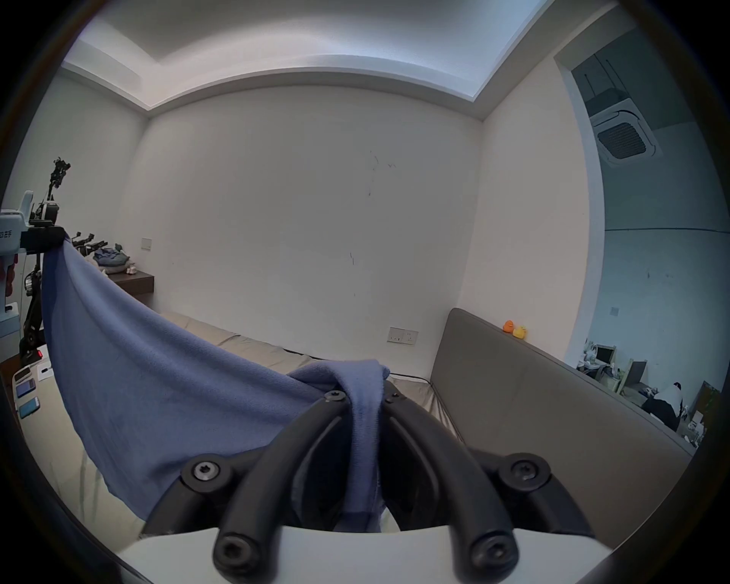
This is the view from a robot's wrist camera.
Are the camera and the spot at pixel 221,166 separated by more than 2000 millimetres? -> no
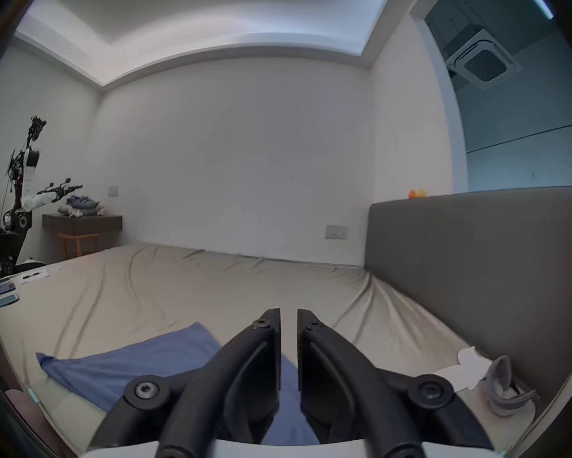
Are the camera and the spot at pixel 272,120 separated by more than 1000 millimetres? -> yes
